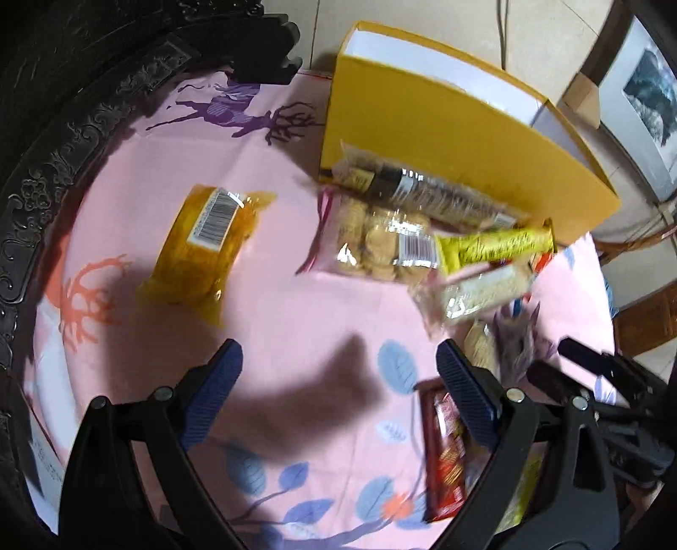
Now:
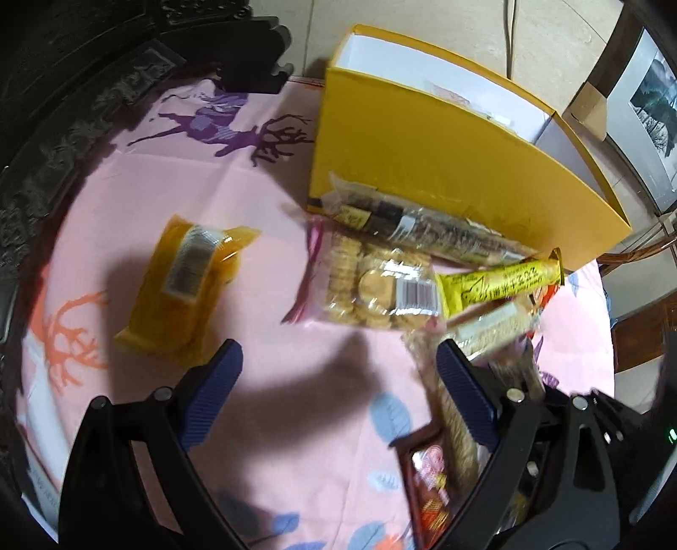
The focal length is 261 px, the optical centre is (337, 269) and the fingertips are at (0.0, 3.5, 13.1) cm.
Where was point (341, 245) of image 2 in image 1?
[349, 205]
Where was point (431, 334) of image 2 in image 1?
[433, 288]
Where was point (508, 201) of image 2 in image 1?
[500, 171]
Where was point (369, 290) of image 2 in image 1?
[374, 243]
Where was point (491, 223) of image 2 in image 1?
[483, 188]
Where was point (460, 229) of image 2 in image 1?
[453, 191]
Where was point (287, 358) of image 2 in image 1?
[301, 306]
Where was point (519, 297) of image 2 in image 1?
[515, 262]
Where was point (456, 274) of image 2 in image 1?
[453, 237]
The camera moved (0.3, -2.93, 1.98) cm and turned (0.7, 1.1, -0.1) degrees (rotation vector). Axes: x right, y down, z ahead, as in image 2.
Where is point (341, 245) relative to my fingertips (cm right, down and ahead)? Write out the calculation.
In image 1: (349, 205)
Lens distortion: small
With the camera's turn undone = (349, 205) rotated by (-0.7, -1.1, 0.1) degrees = (344, 208)
Parallax in y = 208 - 245 = -37 px
Pixels from centre = 208 - 269 = -61 px
Depth = (focal length * move down - pixels from centre * move ahead) / parallax = (261 * (-2.93) - (-61) * 1.98) / (-37) = (-764.73 - (-120.78)) / (-37) = -643.95 / (-37) = 17.4 cm
Right of the camera = (x - centre x) * depth / focal length = (341 - 337) * 17.4 / 261 = 0.3 cm
Down from the camera = (y - centre y) * depth / focal length = (245 - 269) * 17.4 / 261 = -1.6 cm
Offset = (right, down, depth) - fingertips = (0.3, -1.6, 17.4) - (0.0, 3.5, 13.1) = (0.3, -5.1, 4.3) cm
Is that point where the fingertips would close? no
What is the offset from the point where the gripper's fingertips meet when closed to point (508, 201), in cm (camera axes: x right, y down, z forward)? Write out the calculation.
In image 1: (500, 171)
Lens distortion: too large to triangulate
Depth: about 15.6 cm
Right of the camera: about 12.5 cm
Down from the camera: about -5.0 cm
Offset = (right, down, depth) - fingertips = (12.5, -5.0, 15.6) - (0.0, 3.5, 13.1) = (12.5, -8.5, 2.5) cm
Is that point where the fingertips would close? no
